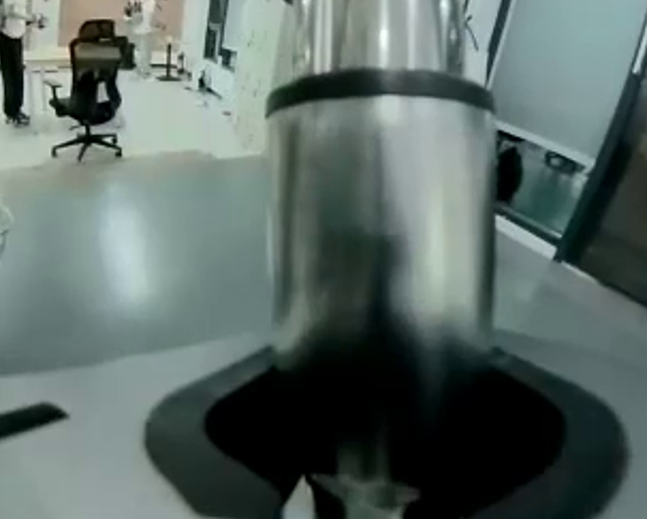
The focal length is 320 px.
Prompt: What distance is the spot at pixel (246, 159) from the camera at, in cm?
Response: roughly 244 centimetres

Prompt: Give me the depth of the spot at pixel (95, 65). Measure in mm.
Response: roughly 1947 millimetres

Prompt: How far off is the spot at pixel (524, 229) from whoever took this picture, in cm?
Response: roughly 194 centimetres

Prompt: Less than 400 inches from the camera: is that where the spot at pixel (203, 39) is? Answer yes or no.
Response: yes

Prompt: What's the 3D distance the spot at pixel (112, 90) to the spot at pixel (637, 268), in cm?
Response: roughly 410 centimetres

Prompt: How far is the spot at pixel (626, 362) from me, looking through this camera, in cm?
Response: roughly 117 centimetres

